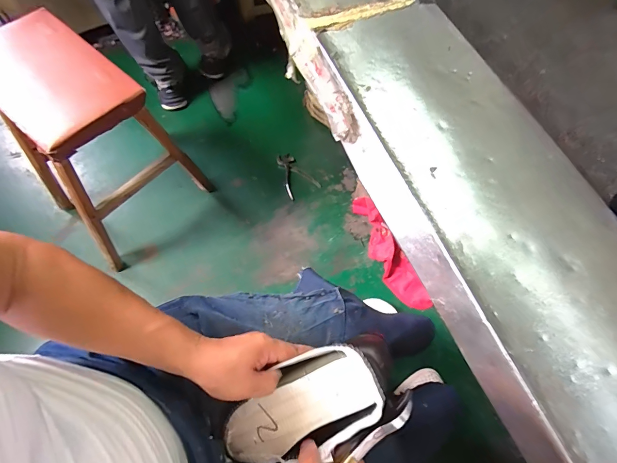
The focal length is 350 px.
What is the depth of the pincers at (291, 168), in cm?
125.3
